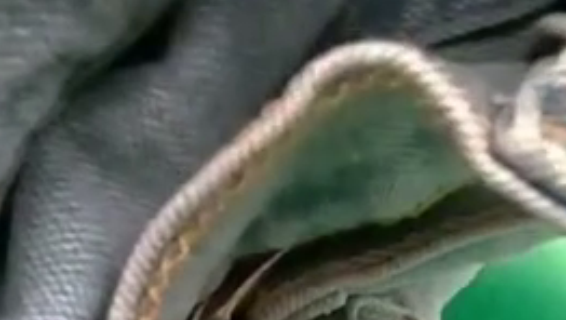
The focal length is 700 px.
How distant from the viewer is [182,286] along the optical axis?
0.073 meters

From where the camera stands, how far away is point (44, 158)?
0.241 ft

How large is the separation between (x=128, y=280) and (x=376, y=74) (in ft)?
0.104

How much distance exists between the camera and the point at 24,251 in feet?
0.234

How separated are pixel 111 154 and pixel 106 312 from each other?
1.7cm

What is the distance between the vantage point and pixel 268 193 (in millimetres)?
78

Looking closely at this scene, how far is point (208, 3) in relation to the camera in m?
0.077

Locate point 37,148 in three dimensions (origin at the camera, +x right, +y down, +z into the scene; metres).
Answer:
(-0.027, -0.001, 0.074)

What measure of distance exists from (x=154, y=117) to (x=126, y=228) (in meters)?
0.012

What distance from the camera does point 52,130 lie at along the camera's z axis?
0.074 metres

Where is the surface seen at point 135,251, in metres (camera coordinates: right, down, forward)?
(-0.015, 0.009, 0.070)

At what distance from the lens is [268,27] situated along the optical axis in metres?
0.078

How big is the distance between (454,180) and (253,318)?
0.031 metres

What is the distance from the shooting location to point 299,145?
0.246 ft

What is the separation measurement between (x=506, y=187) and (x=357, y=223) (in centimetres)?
2.1

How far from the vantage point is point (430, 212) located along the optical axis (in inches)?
3.71

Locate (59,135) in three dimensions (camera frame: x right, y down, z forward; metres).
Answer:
(-0.024, -0.003, 0.074)
